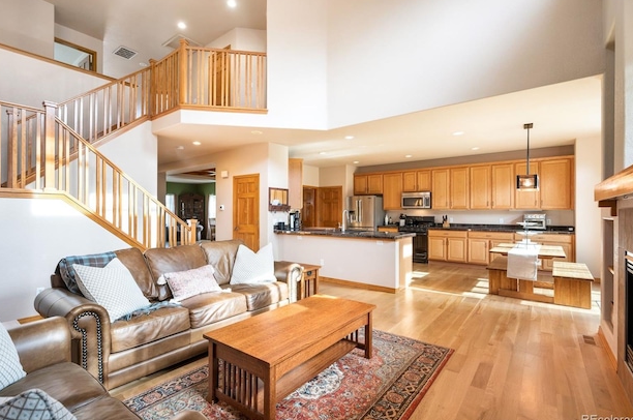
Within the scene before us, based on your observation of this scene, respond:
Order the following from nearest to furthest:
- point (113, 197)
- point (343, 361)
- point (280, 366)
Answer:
1. point (280, 366)
2. point (343, 361)
3. point (113, 197)

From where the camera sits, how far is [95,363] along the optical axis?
198 cm

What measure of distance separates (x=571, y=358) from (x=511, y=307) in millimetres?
1380

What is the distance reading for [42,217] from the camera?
3422 mm

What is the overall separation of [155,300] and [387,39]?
4258 mm

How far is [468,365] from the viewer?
2457 mm

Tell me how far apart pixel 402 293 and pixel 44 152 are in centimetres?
497

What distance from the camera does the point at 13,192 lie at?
3231mm

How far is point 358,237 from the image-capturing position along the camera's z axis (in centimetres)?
503

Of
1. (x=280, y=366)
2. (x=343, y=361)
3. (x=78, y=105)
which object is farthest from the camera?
(x=78, y=105)

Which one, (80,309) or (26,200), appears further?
(26,200)

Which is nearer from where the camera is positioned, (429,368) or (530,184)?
(429,368)

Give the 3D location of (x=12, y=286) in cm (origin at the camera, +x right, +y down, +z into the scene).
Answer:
(-326, 82, 326)

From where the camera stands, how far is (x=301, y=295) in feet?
12.4

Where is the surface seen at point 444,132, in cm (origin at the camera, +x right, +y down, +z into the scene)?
(214, -129, 504)

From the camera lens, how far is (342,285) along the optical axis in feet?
17.2

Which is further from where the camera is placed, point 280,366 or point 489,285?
point 489,285

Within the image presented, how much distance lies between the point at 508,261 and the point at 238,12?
6.23 meters

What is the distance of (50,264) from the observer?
3.50 meters

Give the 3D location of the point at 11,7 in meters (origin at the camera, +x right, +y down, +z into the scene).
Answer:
(-5.42, -3.60, 5.39)

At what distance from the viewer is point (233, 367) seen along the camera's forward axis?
1.94 metres

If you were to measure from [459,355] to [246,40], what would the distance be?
21.0 ft

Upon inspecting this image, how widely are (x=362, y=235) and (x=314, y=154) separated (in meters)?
2.78
